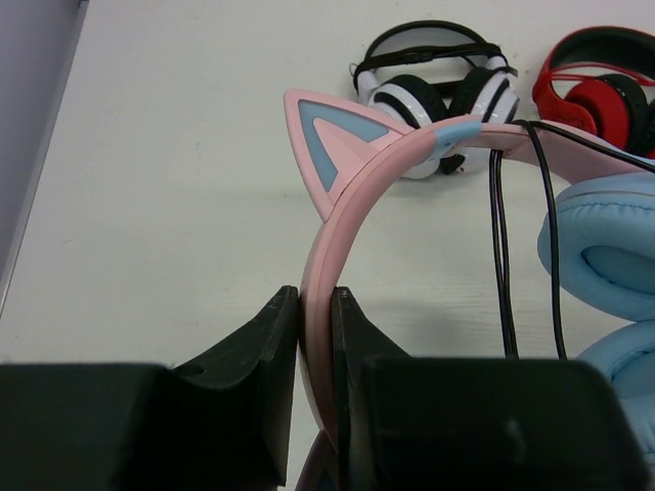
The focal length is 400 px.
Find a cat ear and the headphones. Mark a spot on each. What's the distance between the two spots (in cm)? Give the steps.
Cat ear: pixel (338, 133), depth ~ 15.4 cm
Headphones: pixel (485, 94), depth ~ 34.9 cm
Gap across the image ~ 16.2 cm
Depth gap = 34.9 - 15.4 = 19.5 cm
Total distance = sqrt(gap across the image**2 + depth gap**2) = sqrt(16.2**2 + 19.5**2) = 25.4 cm
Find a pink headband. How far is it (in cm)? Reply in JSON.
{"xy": [351, 148], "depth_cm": 15.3}
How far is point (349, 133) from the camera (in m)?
0.155
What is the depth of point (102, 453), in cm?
3.0
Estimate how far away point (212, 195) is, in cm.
43.2
